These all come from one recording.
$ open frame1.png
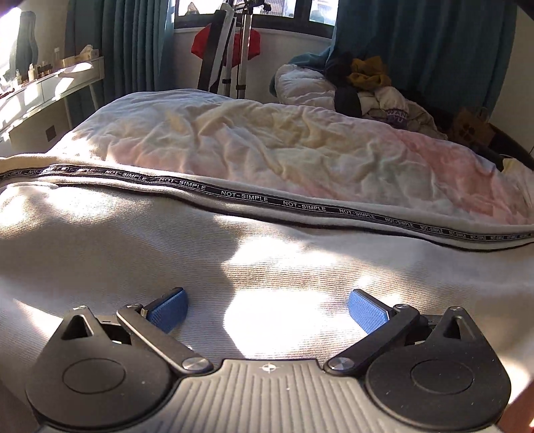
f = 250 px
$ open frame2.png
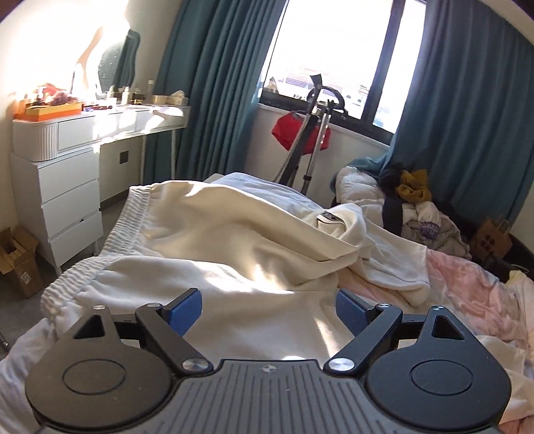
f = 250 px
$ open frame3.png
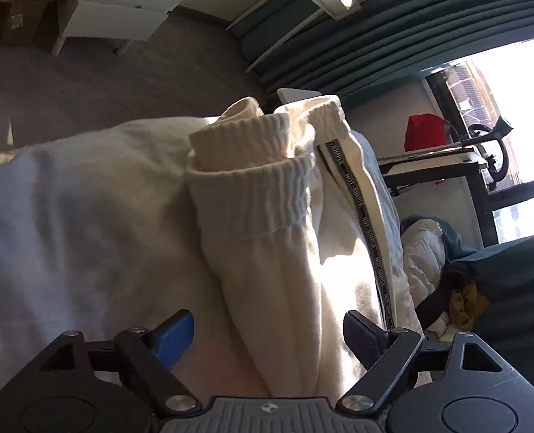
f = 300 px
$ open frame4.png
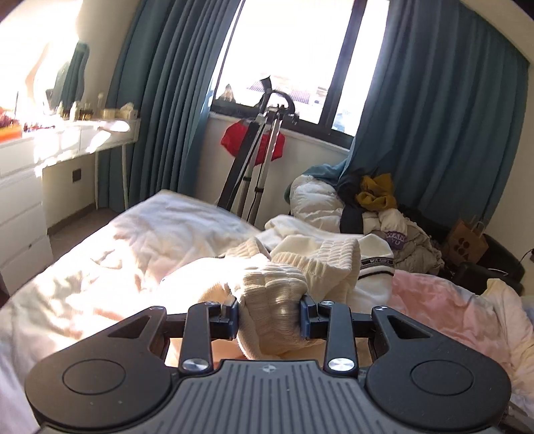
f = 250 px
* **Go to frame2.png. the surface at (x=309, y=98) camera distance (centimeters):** 146.5
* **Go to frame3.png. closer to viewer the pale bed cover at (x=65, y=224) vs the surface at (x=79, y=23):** pale bed cover at (x=65, y=224)
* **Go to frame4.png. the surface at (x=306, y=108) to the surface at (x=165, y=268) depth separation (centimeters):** 114.8
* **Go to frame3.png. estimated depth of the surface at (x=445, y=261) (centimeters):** 120.1
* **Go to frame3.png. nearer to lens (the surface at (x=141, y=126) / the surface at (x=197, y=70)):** surface at (x=141, y=126)
